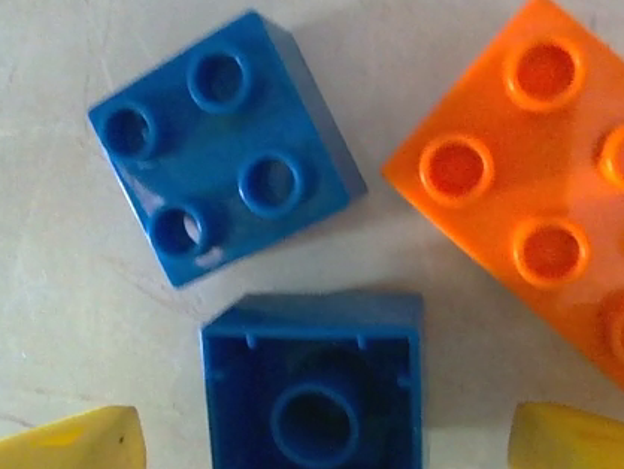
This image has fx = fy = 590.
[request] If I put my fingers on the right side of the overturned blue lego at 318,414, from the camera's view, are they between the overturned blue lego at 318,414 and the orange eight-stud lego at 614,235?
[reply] yes
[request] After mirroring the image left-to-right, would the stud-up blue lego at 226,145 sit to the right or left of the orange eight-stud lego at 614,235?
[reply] right
